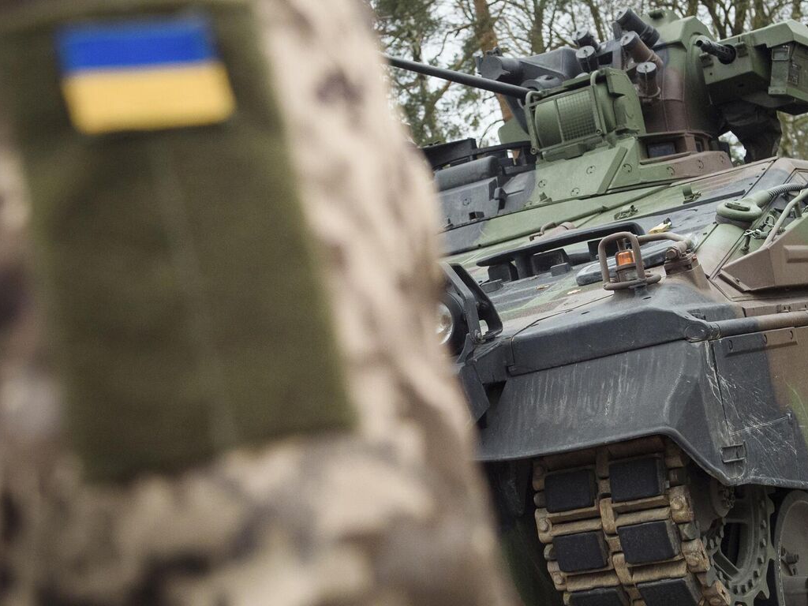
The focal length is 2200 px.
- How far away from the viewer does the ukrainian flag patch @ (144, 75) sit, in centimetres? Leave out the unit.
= 76.3
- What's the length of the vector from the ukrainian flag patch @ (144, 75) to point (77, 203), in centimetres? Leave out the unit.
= 5.0
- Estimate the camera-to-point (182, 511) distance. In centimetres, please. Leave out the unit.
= 76.3
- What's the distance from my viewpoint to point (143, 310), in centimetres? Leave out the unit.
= 75.9
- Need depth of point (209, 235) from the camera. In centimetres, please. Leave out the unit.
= 76.8
